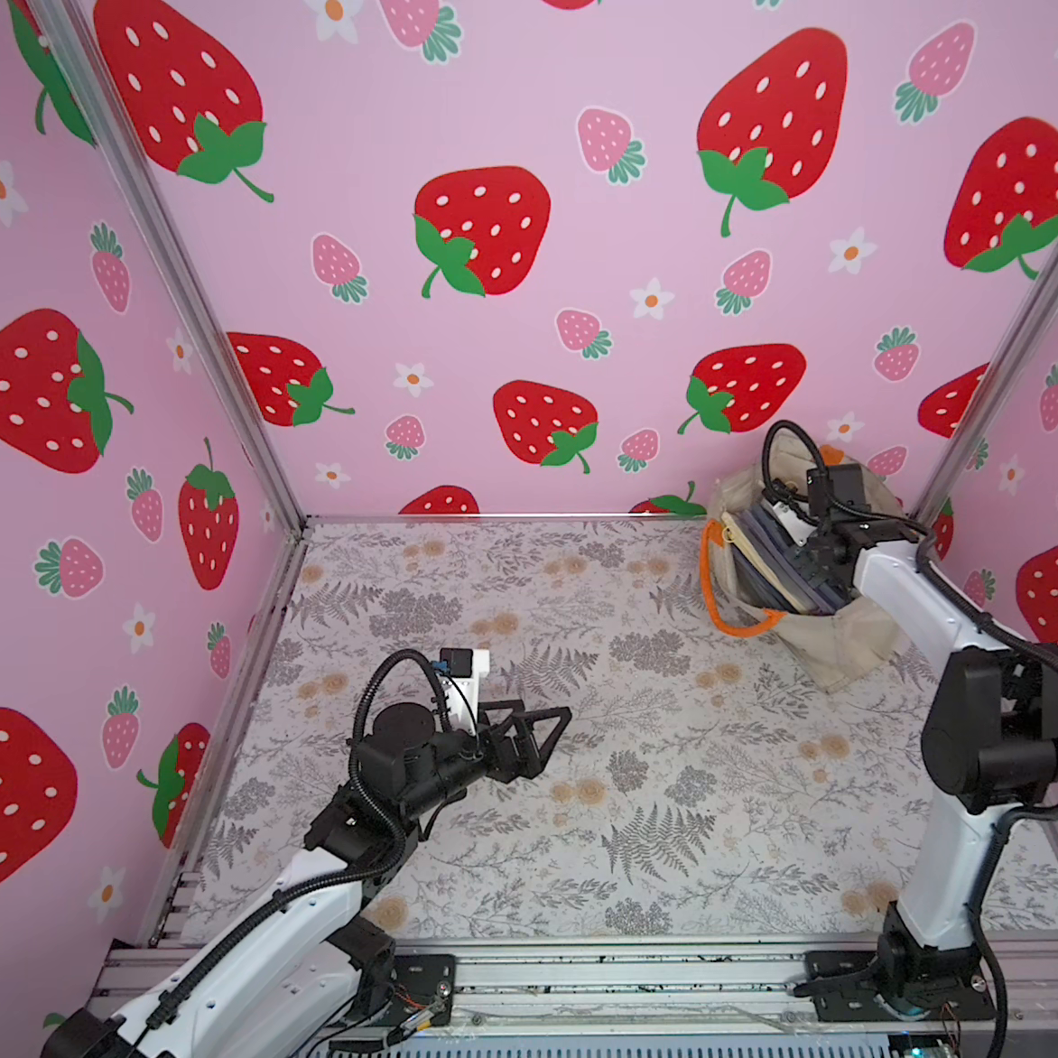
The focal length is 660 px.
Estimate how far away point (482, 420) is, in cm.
112.0
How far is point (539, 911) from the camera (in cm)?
81.5
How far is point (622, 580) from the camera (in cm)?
114.7
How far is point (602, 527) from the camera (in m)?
1.232
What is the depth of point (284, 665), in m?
1.039
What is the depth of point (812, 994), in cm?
74.7
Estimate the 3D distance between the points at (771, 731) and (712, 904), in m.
0.262
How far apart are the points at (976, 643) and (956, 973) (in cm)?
36.1
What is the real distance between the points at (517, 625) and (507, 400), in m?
0.369
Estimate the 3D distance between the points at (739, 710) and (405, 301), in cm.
77.7
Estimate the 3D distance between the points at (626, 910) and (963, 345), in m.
0.960
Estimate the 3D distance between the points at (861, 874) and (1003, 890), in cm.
17.4
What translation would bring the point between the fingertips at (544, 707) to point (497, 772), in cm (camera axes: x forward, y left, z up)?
-8.0, 4.6, -5.3
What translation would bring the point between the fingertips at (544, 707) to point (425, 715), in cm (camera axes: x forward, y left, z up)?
-14.9, 10.6, 2.0
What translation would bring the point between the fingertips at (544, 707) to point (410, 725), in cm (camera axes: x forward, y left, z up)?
-16.0, 11.7, 1.3
